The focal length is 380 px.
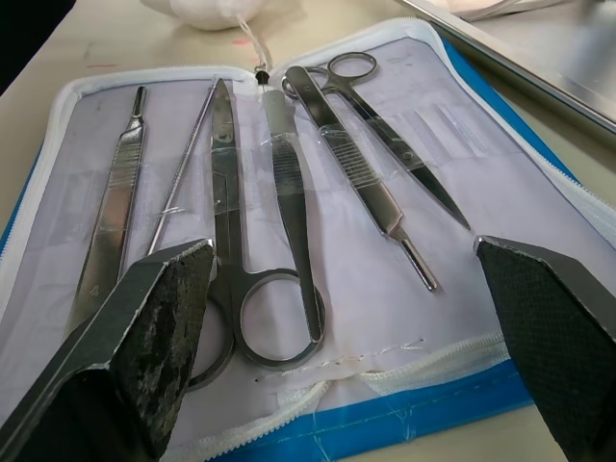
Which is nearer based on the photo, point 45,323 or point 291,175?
point 45,323

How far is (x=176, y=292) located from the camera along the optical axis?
0.080 meters

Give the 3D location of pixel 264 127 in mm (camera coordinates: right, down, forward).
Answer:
(-17, -39, 146)

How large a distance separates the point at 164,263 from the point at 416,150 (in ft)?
0.297

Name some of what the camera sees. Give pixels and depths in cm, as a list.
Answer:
- instruments (290, 202): 11.7 cm

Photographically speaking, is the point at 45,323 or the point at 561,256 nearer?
the point at 561,256

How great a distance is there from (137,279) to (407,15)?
21.8cm

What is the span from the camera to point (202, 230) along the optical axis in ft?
0.375

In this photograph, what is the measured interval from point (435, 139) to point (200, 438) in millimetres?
114

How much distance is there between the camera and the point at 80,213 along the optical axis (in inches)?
4.78

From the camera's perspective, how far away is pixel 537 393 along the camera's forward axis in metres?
0.073

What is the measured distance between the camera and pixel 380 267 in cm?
10.2

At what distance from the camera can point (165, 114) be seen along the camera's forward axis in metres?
0.157

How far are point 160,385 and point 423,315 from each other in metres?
0.061

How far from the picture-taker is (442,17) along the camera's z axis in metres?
0.202

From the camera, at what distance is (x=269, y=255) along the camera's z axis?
0.107m

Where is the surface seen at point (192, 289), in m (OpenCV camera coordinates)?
(-0.028, 0.015, 0.091)
